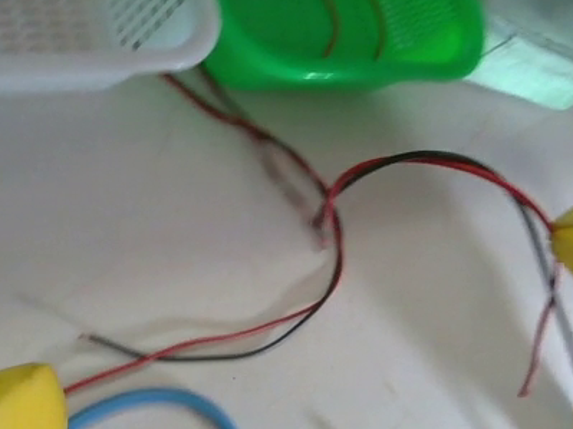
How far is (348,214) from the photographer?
1.548ft

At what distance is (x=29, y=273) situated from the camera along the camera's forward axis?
1.138 feet

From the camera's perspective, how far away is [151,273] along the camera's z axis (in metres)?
0.38

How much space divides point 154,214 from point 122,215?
21 mm

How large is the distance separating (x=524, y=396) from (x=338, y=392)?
20.0cm

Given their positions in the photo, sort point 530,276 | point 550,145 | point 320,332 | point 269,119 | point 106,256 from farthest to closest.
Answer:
point 550,145, point 530,276, point 269,119, point 320,332, point 106,256

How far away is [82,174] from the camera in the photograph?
1.237 ft

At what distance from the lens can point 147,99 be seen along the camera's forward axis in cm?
41.4

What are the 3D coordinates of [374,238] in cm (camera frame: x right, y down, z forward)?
(7.4, 2.0, 47.7)

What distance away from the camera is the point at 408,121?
0.54m

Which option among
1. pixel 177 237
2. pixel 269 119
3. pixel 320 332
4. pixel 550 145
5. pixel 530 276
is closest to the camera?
pixel 177 237

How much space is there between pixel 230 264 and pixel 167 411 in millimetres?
105

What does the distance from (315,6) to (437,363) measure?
33.6cm

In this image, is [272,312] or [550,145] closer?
[272,312]

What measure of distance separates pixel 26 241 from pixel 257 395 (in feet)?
0.59

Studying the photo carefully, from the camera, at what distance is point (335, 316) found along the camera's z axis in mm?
439

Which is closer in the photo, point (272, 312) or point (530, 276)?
point (272, 312)

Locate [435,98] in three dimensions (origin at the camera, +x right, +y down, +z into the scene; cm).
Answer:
(15.3, -11.9, 56.6)

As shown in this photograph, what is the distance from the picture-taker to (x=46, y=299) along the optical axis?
34.7cm

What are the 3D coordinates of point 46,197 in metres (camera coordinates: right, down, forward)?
(-0.151, -0.011, 0.363)

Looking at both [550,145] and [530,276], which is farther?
[550,145]

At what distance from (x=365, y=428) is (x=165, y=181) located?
0.23m

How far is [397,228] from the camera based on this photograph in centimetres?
49.2
